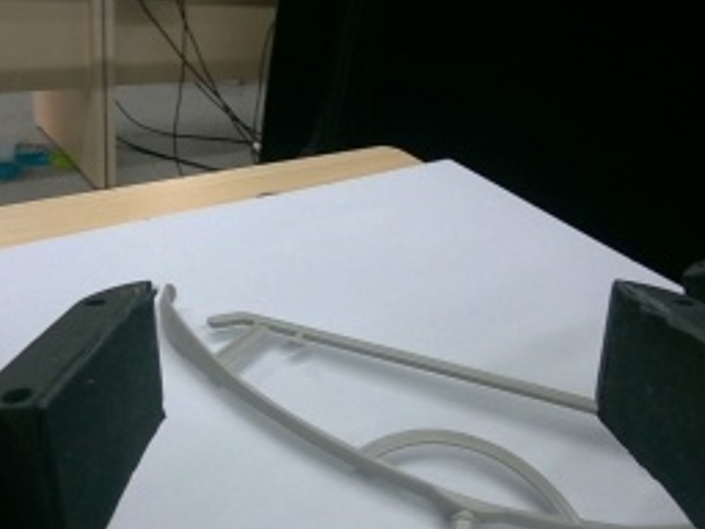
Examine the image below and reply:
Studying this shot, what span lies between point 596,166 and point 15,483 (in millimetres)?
1125

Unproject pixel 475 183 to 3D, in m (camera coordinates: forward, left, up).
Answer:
(0.688, -0.139, 0.092)

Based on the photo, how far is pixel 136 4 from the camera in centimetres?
153.6

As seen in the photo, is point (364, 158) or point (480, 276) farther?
point (364, 158)

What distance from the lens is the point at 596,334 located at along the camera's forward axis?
0.48 meters

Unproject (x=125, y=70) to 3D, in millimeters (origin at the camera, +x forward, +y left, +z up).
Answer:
(1617, 622, 531)

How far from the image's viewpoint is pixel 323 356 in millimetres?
395

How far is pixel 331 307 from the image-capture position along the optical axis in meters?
0.44

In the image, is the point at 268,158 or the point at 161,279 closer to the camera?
the point at 161,279

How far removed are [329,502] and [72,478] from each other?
0.25 meters

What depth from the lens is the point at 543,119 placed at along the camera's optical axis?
3.714 feet

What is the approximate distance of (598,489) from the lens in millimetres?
347

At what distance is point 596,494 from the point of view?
34.3 cm

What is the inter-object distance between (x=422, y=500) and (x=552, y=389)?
12.0 centimetres

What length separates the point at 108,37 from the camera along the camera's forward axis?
1.53 metres

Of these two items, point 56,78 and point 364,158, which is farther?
point 56,78

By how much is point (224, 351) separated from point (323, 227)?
0.666 ft
